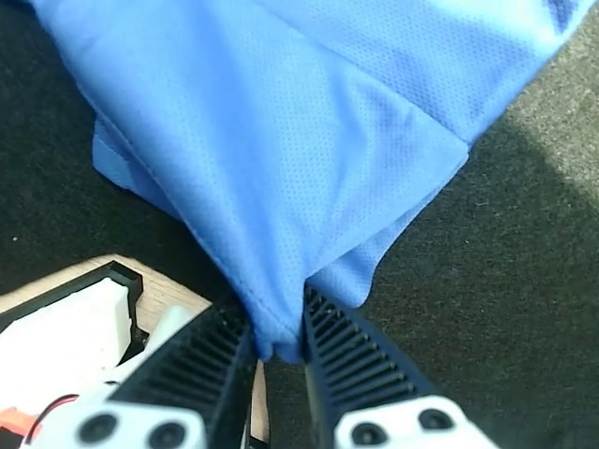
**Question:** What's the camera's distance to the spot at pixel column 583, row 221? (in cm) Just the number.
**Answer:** 16.8

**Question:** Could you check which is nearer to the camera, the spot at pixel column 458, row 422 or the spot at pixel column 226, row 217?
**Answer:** spot at pixel column 458, row 422

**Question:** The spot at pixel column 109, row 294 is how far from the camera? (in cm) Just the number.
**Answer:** 14.9

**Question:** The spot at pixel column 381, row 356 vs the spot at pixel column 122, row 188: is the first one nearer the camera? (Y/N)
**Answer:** Y.

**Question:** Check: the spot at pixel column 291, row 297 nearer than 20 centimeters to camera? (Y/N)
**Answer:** Y.

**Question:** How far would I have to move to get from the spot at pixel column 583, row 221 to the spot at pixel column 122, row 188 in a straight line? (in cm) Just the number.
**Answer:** 17.7

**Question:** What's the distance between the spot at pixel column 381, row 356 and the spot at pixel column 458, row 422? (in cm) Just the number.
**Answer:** 2.3

